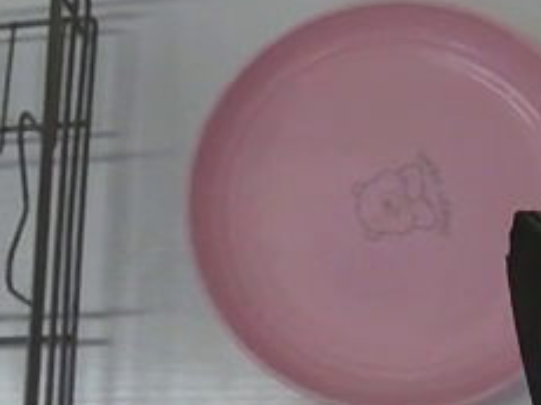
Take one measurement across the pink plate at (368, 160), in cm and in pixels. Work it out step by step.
Real size ≈ 19.9 cm
Edge pixels: (277, 375), (507, 28)
Size in pixels = √((507 - 277)² + (375 - 28)²) = 416 px
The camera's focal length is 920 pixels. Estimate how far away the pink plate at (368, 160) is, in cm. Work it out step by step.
Depth = focal length · real size / size in pixels = 920 · 19.9 / 416 = 44.0 cm
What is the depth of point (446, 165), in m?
0.451
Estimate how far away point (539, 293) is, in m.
0.131
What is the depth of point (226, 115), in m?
0.467
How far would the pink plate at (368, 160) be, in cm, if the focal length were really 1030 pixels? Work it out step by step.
Depth = focal length · real size / size in pixels = 1030 · 19.9 / 416 = 49.3 cm
